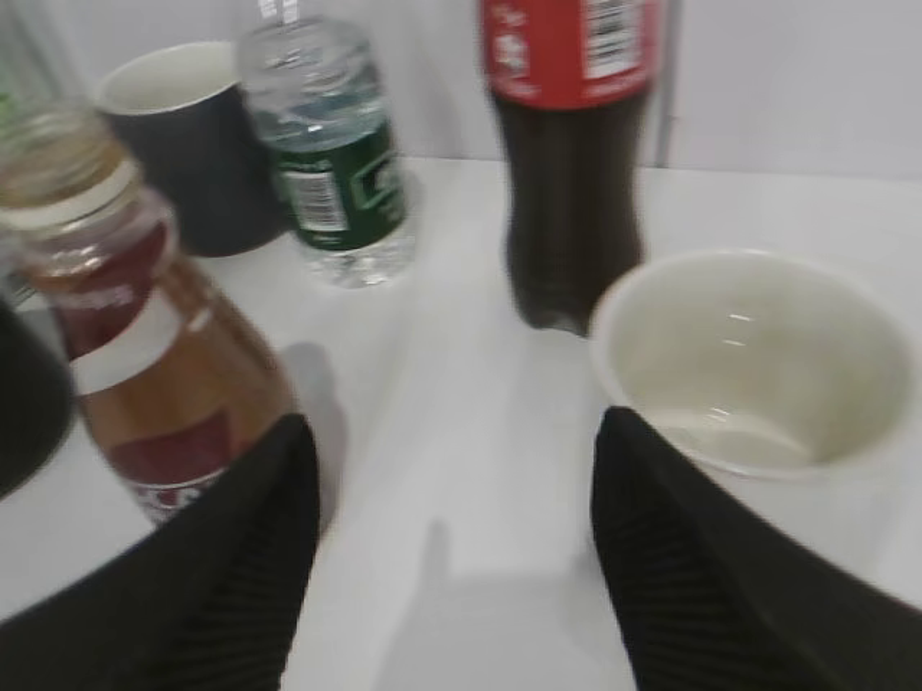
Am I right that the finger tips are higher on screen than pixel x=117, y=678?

yes

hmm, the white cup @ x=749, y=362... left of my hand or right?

right

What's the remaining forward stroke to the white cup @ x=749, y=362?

~3.9 inches

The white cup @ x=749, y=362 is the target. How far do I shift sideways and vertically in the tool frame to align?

right: 3.8 inches, then down: 1.3 inches

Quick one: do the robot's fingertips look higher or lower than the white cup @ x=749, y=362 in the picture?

lower

